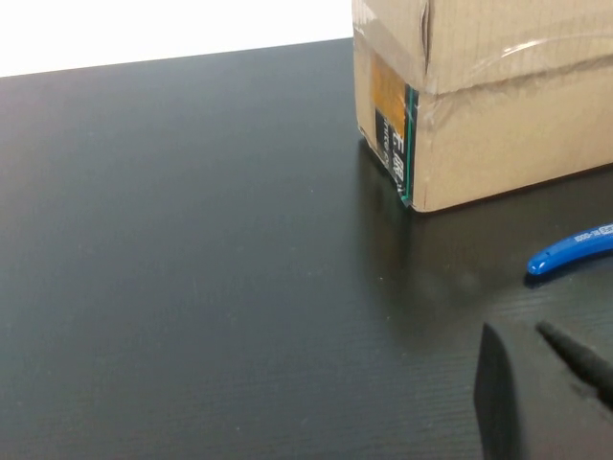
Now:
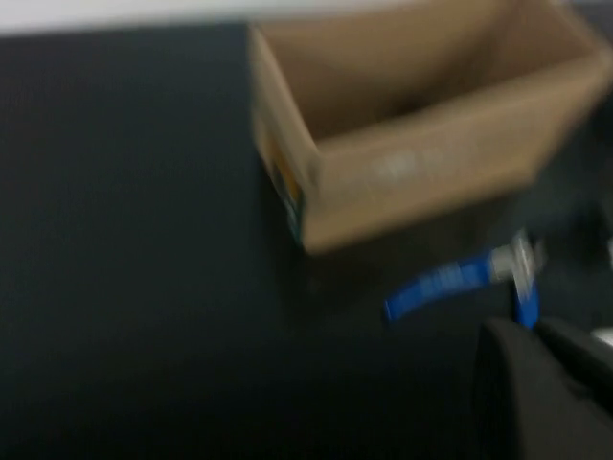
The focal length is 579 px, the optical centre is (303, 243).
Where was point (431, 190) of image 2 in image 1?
[577, 137]
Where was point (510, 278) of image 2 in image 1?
out of view
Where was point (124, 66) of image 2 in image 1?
[237, 86]
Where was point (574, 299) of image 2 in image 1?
out of view
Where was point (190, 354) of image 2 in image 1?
[274, 297]
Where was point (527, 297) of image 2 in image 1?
out of view
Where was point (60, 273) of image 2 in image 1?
[141, 223]
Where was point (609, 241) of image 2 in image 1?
out of view
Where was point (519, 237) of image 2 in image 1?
out of view
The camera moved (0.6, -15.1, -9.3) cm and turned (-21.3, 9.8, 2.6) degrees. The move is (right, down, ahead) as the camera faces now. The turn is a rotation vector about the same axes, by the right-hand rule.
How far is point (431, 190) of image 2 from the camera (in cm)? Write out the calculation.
In image 1: (577, 137)
Lens distortion: small
Without the rotation = (577, 137) rotated by (21.3, -9.8, -2.6) degrees = (484, -110)
Disparity in y = -110 − 190 = -300 px
Pixels from centre = -110 − 243 = -353 px
Depth = (focal length × move down − pixels from centre × move ahead) ÷ disparity = (579 × (-15.1) − (-353) × (-9.3)) ÷ (-300) = (-8742.9 − 3282.9) ÷ (-300) = -12025.8 ÷ (-300) = 40.1 cm
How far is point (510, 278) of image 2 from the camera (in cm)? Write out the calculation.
In image 1: out of view, so can't triangulate
Depth by eye ≈ 40.8 cm
